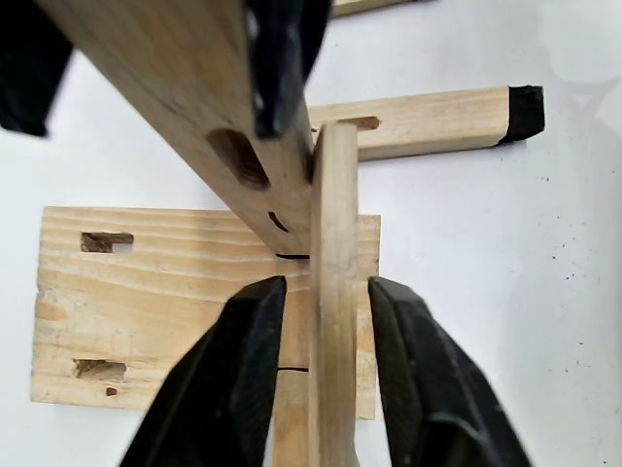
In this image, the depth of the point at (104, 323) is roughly 191mm.
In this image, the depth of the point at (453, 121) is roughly 211mm.
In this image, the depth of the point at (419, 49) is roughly 238mm.
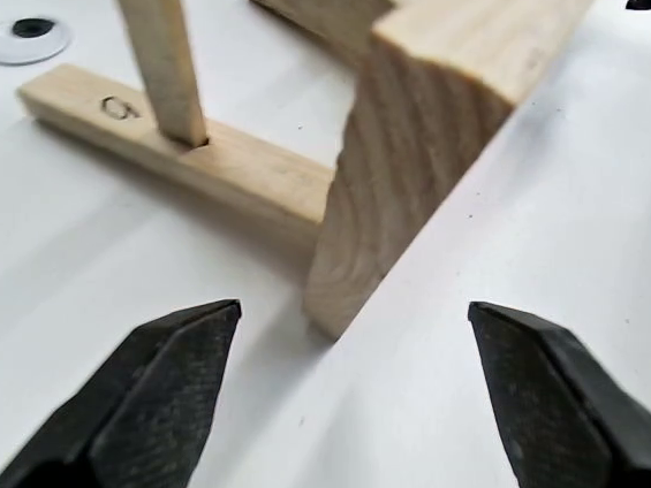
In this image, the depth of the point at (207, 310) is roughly 84mm.
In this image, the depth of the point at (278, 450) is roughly 146mm.
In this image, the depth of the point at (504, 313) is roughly 79mm.
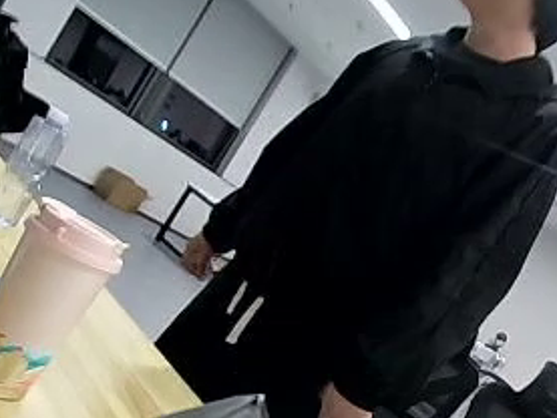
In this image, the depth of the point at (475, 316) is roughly 1002mm.
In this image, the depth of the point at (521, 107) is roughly 1050mm.
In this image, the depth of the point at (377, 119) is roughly 1142mm.
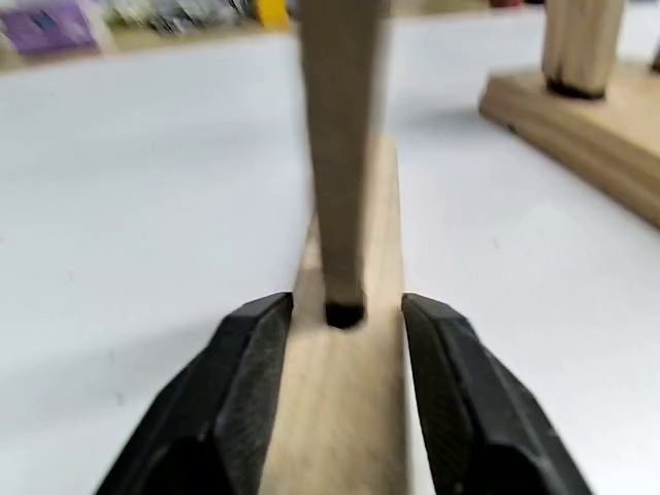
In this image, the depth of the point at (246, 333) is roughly 71mm.
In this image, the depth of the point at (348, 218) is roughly 64mm.
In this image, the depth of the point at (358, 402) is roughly 81mm.
